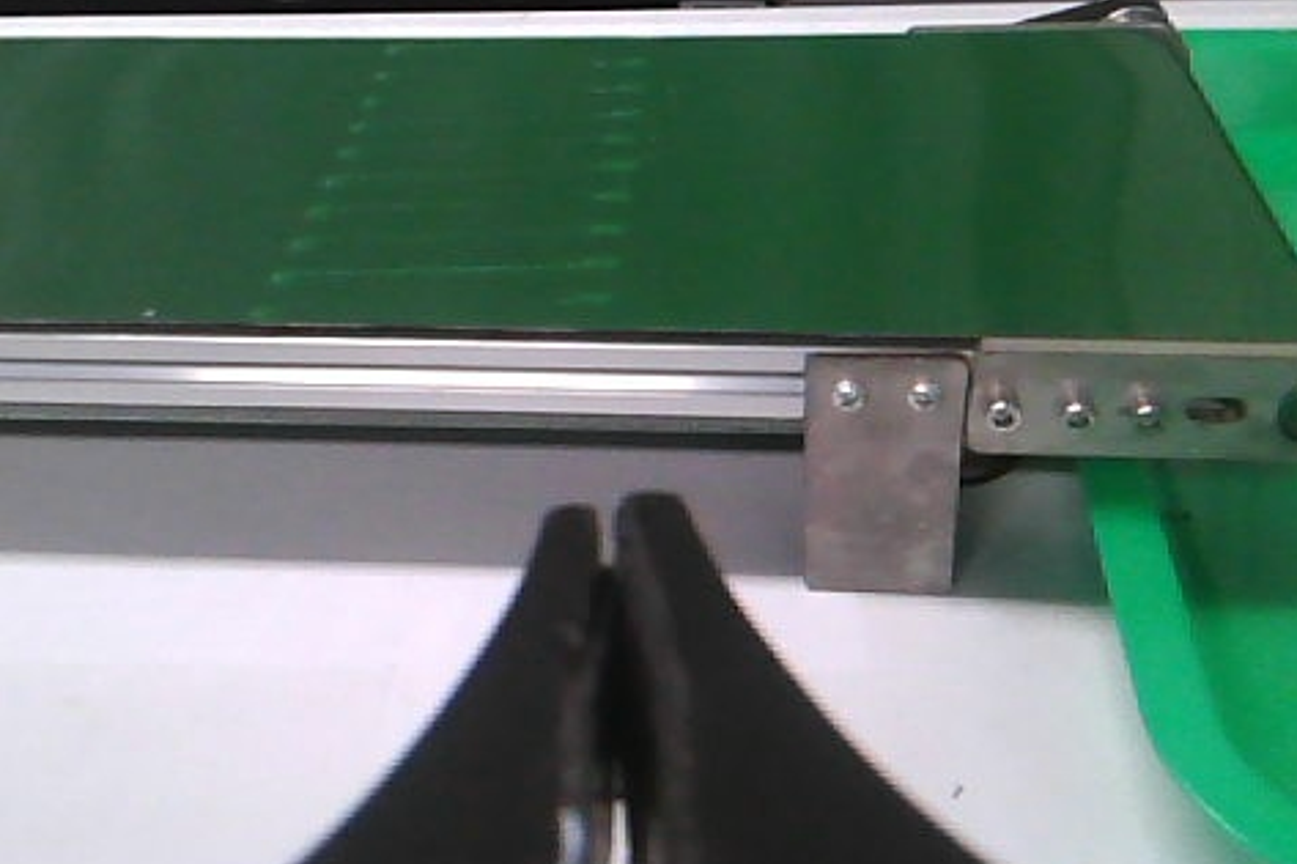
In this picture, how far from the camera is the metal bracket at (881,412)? 28.7 cm
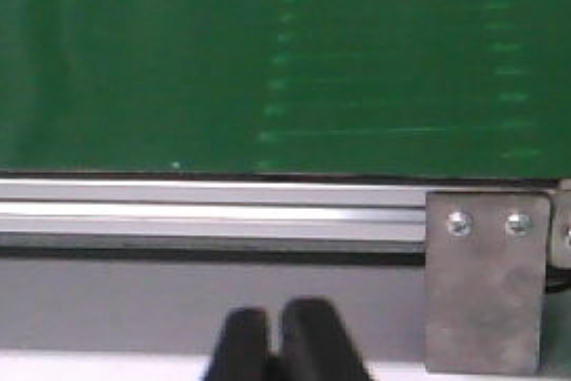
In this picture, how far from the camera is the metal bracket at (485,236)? 28.7 cm
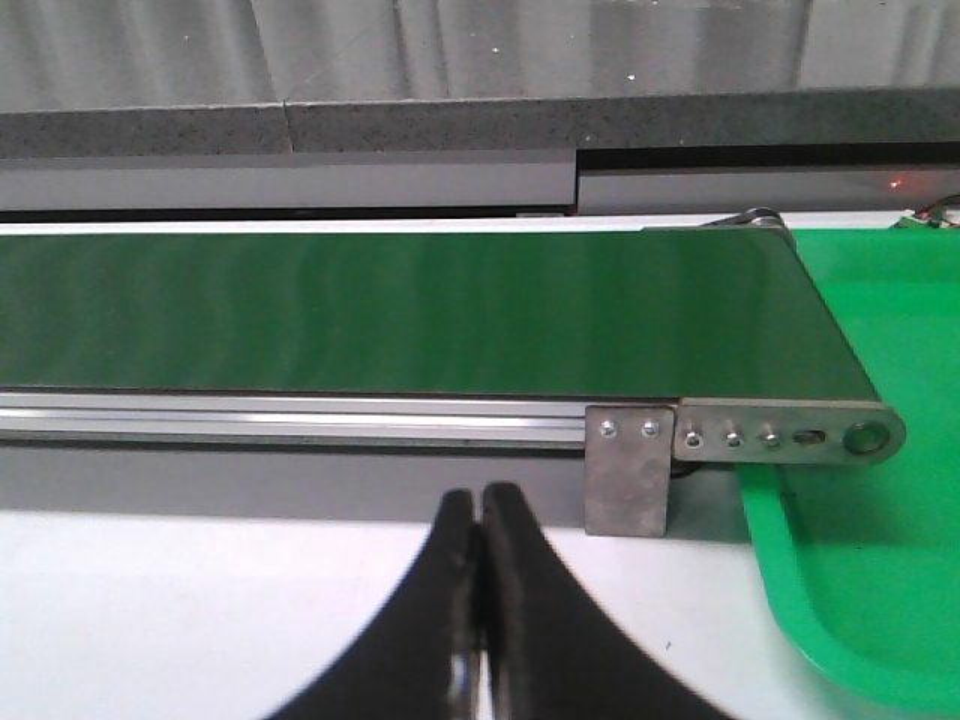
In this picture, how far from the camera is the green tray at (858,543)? 30.1 cm
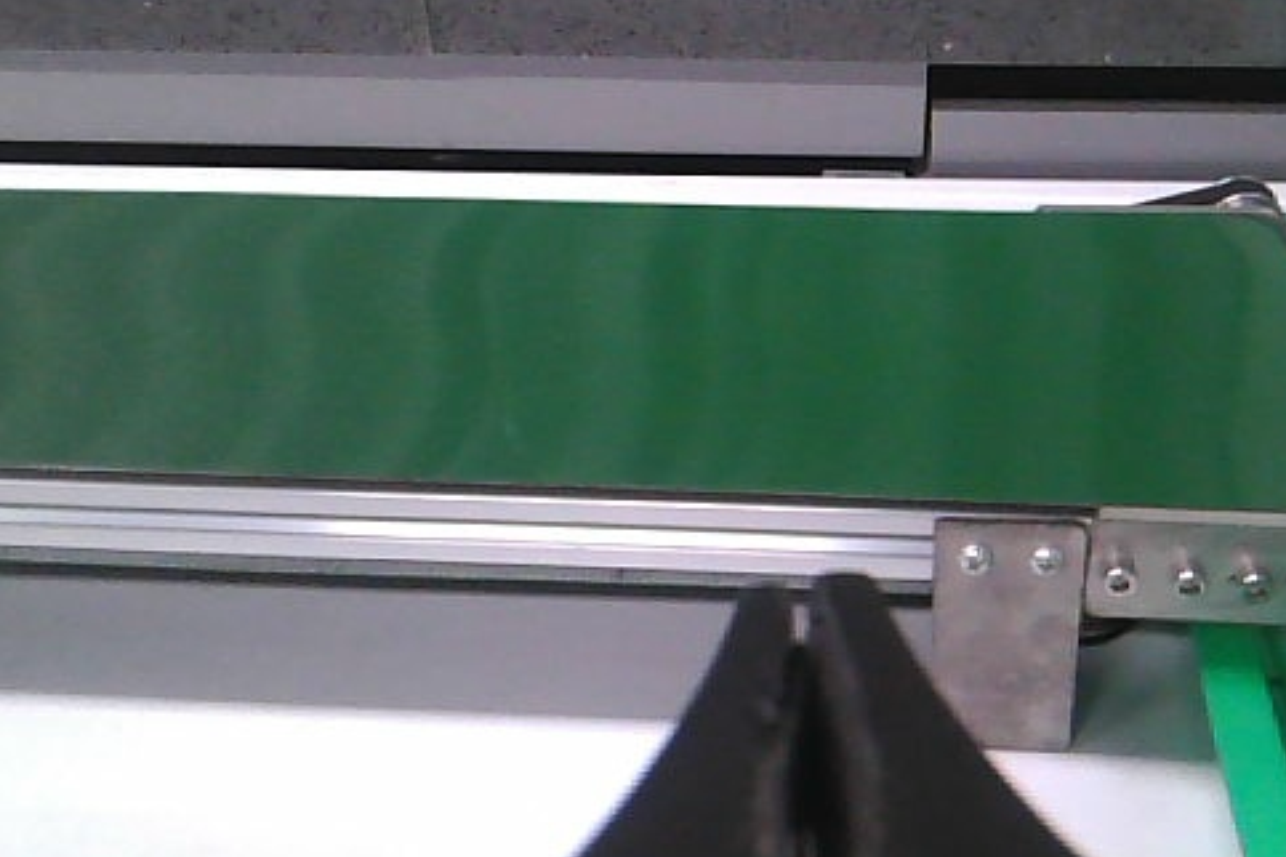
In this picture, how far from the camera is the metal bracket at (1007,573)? 29.3 cm
